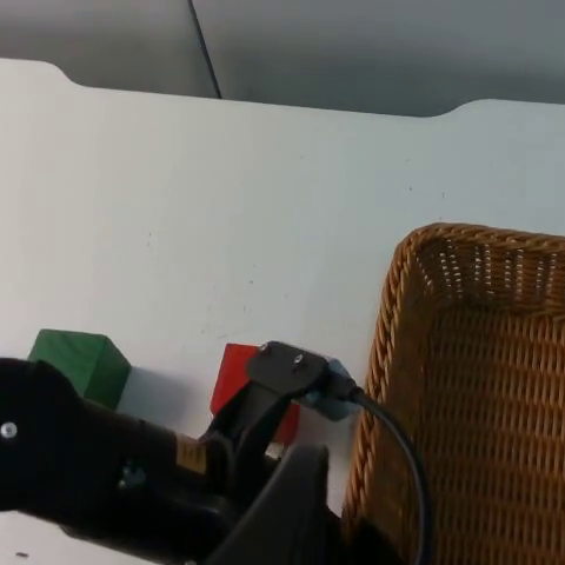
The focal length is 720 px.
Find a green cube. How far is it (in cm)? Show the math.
Position in the image: (79, 366)
Edges: (34, 341), (126, 380)
Size in the image = √((126 - 34)² + (380 - 341)²) = 100 px
Physical size ≈ 6.8 cm
Depth = focal length · physical size / size in the image = 720 · 6.8 / 100 = 49.0 cm
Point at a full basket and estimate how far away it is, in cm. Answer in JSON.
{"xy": [534, 399], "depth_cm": 50.1}
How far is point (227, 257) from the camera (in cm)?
58.9
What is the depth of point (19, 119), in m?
0.69
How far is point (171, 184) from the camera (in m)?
0.63
